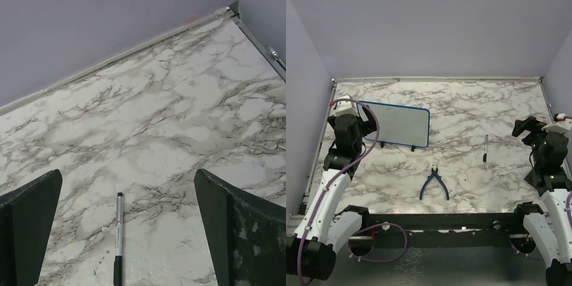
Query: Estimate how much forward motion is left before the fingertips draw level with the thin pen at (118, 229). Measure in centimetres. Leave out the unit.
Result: 5.7
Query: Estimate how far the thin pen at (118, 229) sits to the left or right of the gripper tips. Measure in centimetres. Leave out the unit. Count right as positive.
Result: -2.1
